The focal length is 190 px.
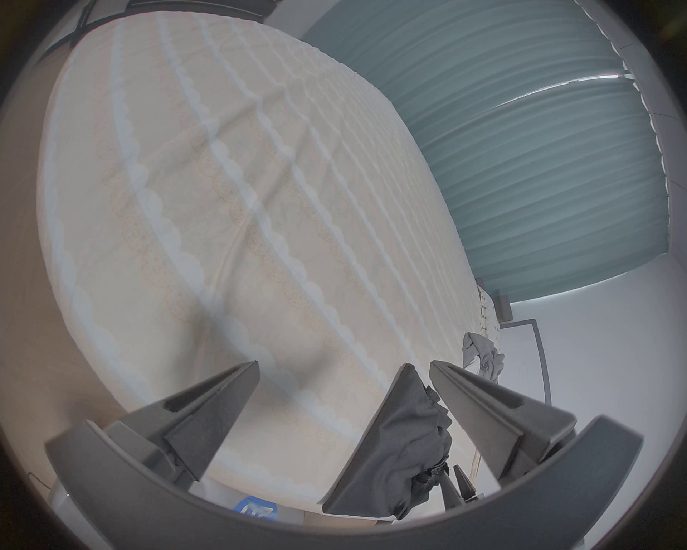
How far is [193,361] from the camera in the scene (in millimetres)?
91

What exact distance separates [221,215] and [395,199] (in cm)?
34.8

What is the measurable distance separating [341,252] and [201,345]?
0.166 m

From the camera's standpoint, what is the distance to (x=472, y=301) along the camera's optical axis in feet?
3.014

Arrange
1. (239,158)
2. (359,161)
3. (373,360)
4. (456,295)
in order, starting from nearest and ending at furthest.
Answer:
(239,158) < (373,360) < (359,161) < (456,295)

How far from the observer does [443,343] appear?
1.347ft

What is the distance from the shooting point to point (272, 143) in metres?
0.175

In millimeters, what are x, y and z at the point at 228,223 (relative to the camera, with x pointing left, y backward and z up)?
(89, -129, 40)

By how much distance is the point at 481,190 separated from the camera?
1.153m

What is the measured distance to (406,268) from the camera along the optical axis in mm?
335

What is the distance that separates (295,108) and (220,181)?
7.62 inches

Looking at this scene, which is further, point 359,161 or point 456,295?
point 456,295

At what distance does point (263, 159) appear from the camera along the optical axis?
0.532 feet

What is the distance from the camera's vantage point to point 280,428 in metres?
0.117

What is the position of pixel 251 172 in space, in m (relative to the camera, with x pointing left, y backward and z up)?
(0.086, -0.150, 0.096)

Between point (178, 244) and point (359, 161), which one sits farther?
point (359, 161)

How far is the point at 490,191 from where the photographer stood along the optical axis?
111.9 cm

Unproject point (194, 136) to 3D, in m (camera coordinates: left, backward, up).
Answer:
(0.130, -0.112, 0.122)

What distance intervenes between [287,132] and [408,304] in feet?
1.032

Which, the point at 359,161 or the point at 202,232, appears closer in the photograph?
the point at 202,232

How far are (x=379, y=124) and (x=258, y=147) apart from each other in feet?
1.742

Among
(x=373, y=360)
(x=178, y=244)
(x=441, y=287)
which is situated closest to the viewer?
(x=178, y=244)

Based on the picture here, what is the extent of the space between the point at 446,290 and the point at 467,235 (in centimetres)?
121.8
